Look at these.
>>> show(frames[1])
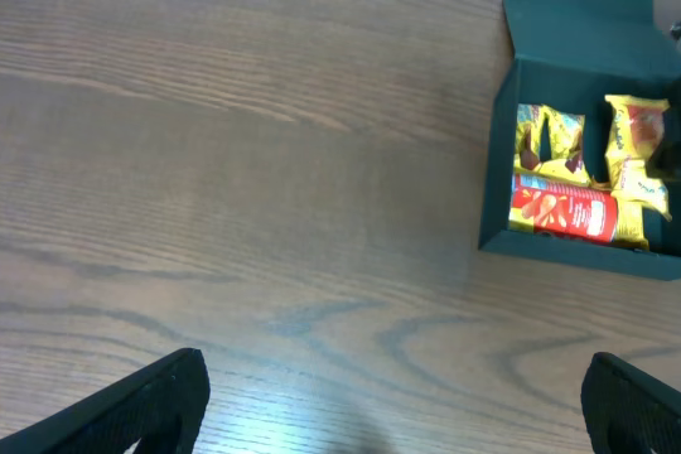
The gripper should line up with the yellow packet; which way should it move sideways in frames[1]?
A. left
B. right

B

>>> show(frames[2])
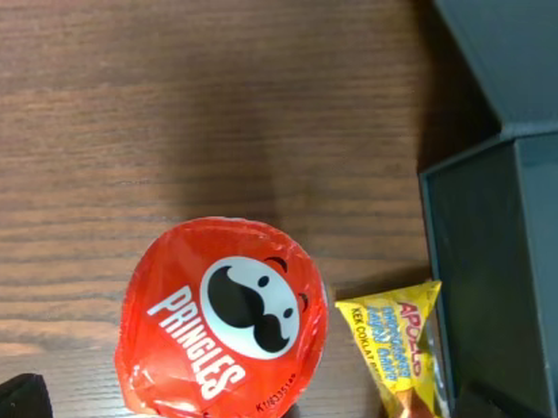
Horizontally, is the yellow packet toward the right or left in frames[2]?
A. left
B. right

B

